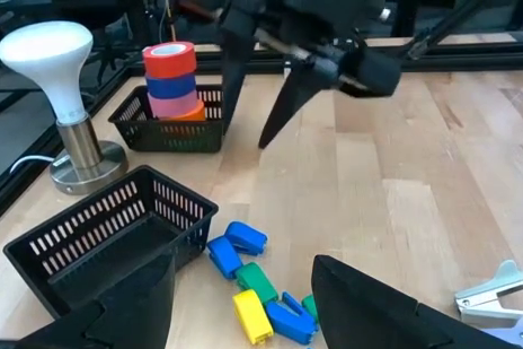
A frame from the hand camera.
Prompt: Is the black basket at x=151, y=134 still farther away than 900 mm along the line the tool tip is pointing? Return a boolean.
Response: false

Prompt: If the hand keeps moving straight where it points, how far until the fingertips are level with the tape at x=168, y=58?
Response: It's 365 mm.

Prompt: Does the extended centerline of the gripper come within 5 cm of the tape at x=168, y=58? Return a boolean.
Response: false

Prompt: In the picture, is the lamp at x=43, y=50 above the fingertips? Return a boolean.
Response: True.

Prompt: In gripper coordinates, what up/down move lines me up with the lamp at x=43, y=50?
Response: Shift 80 mm up.

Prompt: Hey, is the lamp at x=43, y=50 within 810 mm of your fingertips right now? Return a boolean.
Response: true

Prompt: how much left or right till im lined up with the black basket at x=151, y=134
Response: Approximately 87 mm left.

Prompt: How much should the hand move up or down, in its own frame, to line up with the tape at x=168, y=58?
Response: Go 75 mm up.

